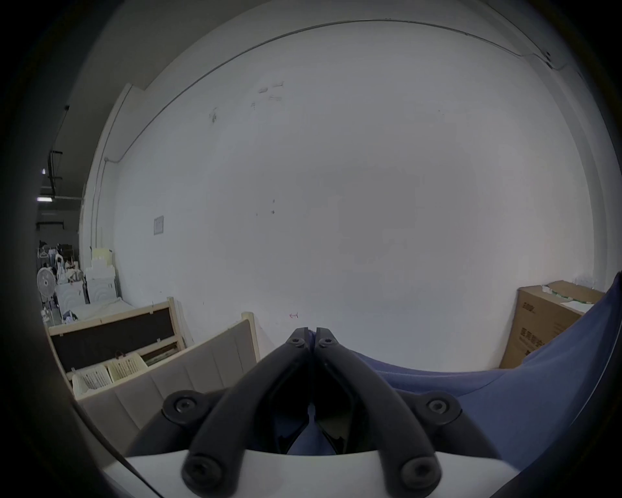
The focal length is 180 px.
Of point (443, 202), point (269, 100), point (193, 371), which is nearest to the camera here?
point (193, 371)

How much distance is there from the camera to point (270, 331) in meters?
0.975

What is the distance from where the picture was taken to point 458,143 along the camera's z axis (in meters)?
0.618

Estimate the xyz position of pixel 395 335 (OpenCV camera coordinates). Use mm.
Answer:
(403, 411, 766)

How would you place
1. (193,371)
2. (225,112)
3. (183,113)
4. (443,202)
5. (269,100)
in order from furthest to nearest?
(183,113)
(225,112)
(269,100)
(443,202)
(193,371)

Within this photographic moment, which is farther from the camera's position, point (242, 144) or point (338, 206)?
point (242, 144)

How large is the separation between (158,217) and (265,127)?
1326 mm

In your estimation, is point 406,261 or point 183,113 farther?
point 183,113

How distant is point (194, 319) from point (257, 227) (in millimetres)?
949

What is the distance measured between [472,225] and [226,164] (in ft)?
4.700

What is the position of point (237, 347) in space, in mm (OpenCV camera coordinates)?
(-385, 509, 826)

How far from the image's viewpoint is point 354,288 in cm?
82.4

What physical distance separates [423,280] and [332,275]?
1.411 ft

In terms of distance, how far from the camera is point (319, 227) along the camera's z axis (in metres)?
0.866

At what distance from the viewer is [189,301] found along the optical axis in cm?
120.5

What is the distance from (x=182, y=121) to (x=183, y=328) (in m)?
2.003

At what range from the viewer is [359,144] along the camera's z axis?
0.784 meters

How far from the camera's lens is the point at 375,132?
754mm

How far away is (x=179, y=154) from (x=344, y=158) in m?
1.453

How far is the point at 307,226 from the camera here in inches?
34.83

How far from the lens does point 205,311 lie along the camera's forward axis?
1.146m

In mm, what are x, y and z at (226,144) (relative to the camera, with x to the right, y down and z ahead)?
(-582, -718, 1042)

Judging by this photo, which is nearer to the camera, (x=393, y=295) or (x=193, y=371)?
(x=193, y=371)
